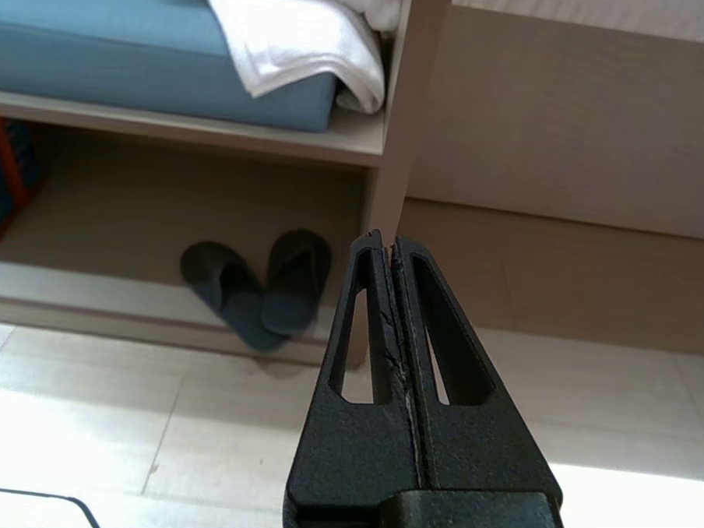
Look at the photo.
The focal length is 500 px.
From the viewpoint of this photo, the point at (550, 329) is 100.5 centimeters away.
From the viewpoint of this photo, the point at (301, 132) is 60.3 centimeters away.
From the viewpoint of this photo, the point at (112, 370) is 82.0 centimeters away.
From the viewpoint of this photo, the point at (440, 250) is 112.0 centimeters away.
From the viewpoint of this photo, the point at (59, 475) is 69.5 centimeters away.
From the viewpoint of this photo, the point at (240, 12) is 56.1 centimeters away.
